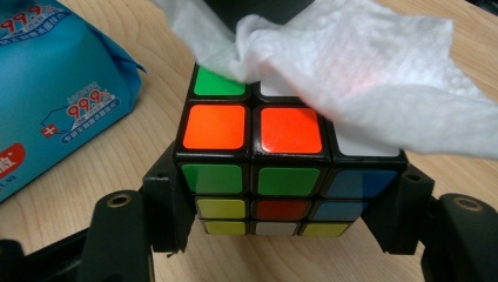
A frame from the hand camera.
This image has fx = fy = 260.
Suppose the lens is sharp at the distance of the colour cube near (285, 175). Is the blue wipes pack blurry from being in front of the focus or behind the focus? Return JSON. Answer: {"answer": "behind the focus"}
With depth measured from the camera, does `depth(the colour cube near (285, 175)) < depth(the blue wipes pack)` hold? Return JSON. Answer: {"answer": "yes"}
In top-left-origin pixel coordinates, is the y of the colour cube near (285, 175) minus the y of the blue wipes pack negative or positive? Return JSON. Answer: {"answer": "positive"}
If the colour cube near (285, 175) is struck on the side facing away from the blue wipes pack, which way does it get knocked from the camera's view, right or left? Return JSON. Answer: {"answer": "left"}
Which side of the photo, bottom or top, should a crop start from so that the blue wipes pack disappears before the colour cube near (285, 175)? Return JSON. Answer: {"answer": "top"}
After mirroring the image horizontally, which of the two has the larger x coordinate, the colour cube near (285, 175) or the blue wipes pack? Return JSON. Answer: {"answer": "the blue wipes pack"}
